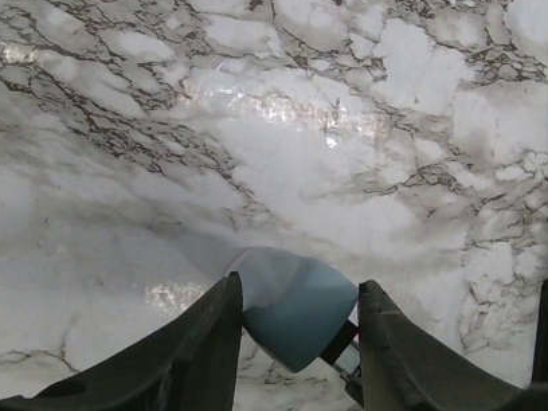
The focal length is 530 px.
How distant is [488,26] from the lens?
279 millimetres

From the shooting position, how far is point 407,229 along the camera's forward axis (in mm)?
281

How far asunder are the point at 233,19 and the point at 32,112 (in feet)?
0.280

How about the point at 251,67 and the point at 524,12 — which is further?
the point at 524,12

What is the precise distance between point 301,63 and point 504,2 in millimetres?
132

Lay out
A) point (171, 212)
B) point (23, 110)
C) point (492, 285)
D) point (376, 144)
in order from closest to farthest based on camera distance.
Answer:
point (23, 110) → point (171, 212) → point (376, 144) → point (492, 285)

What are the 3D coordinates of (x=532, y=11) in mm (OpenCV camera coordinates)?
(148, -111, 291)

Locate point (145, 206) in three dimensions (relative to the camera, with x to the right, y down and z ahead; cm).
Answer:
(-5.2, 0.0, 22.0)

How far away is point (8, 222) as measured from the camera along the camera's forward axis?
0.658ft

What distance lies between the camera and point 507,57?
28.9 cm

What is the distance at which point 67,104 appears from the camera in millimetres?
202

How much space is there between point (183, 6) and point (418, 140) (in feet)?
0.440

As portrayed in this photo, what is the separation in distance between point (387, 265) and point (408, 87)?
9.3 centimetres

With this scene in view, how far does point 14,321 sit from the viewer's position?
207 millimetres

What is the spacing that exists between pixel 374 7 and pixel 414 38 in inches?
1.10

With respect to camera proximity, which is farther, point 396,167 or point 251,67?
point 396,167

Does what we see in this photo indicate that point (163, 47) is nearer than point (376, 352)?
No

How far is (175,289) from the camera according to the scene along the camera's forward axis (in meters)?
0.232

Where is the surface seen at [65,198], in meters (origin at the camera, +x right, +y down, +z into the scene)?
(-0.079, -0.003, 0.207)

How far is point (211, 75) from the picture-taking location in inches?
8.74

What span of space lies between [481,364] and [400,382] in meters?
0.290

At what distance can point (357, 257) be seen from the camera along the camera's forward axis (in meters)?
0.270

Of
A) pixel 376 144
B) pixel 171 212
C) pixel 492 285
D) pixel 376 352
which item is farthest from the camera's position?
pixel 492 285
